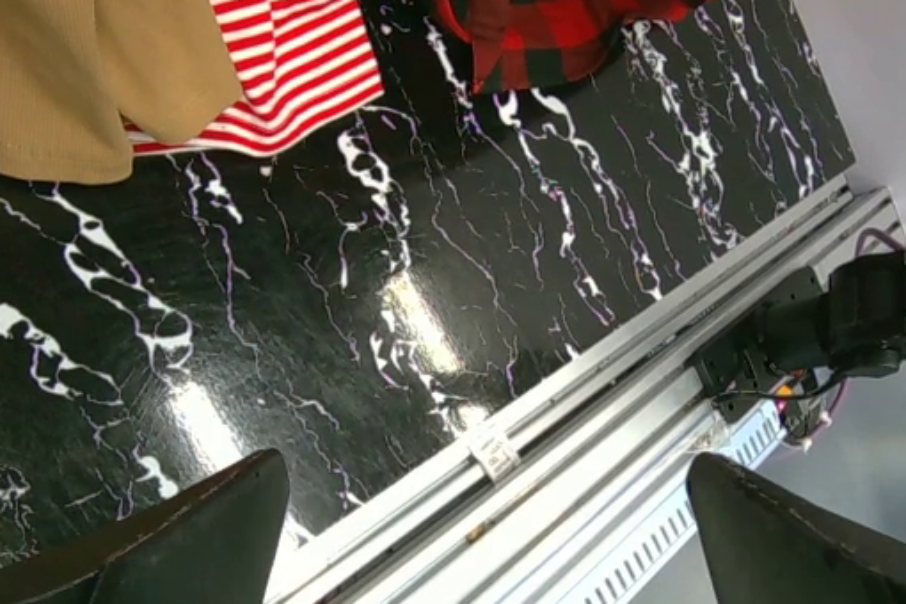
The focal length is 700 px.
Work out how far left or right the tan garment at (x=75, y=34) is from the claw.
6.7 in to the left.
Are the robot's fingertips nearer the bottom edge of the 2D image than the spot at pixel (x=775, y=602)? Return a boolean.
False.
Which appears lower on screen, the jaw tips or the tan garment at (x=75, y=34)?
The jaw tips.
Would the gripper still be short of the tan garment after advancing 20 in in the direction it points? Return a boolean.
False
